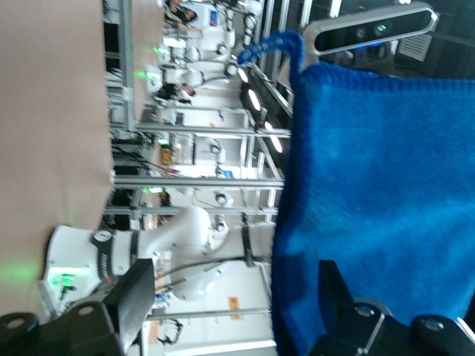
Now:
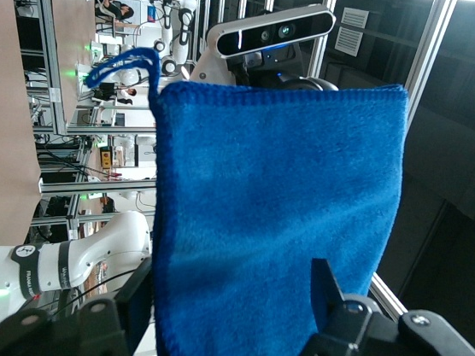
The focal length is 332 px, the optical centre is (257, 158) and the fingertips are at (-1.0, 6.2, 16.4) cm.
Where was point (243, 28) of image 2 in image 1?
[340, 26]
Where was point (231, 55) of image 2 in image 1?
[325, 53]
